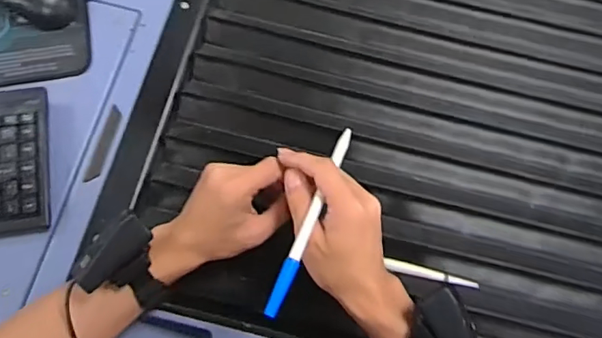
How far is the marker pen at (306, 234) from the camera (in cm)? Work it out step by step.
Opposite edges: (350, 128), (268, 317)
Physical size across the line of sight ≈ 16.9 cm
Apparent size = √((350 - 268)² + (317 - 128)²) = 206 px
Focal length ≈ 540 px
Distance = focal length · physical size / apparent size = 540 · 16.9 / 206 = 44.3 cm
